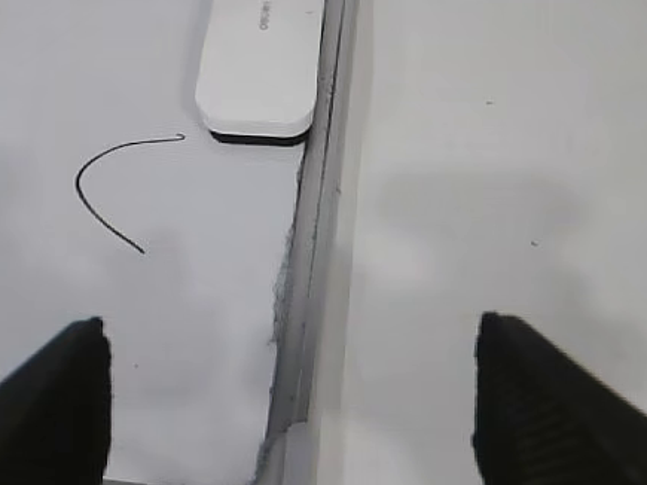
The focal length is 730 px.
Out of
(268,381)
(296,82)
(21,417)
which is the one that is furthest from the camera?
(296,82)

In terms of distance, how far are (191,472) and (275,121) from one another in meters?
0.17

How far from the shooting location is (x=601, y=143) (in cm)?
41.2

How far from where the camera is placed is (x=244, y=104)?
0.37m

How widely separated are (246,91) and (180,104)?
0.05 metres

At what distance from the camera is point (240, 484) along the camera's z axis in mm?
294

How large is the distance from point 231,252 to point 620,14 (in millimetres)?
303

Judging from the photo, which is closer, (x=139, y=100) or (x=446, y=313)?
(x=446, y=313)

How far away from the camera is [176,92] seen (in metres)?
0.41

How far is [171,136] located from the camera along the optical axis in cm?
38.8

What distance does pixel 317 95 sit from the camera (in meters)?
0.41

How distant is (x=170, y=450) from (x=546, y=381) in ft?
0.77

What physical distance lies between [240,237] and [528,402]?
10.55 inches

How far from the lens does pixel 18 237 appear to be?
0.35 meters

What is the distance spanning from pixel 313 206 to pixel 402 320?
7.2cm

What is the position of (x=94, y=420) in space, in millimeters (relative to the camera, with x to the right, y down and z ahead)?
(-35, 27, 111)

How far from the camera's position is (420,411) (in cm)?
32.9

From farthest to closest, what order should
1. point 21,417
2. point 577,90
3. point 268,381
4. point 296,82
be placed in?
point 577,90
point 296,82
point 268,381
point 21,417

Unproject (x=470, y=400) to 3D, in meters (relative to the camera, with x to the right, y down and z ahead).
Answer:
(0.065, 0.070, 0.332)

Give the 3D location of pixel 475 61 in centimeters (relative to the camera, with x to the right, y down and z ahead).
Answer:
(9.2, -11.0, 44.3)

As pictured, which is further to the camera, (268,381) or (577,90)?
(577,90)

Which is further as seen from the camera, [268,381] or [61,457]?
[268,381]

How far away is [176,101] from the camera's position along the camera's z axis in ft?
1.32
